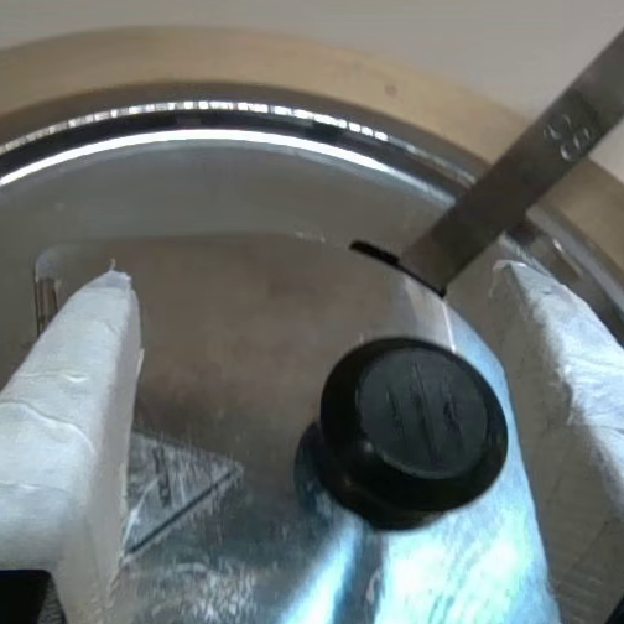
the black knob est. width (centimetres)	4
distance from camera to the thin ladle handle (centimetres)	19
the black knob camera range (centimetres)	18
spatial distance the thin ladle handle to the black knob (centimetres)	9
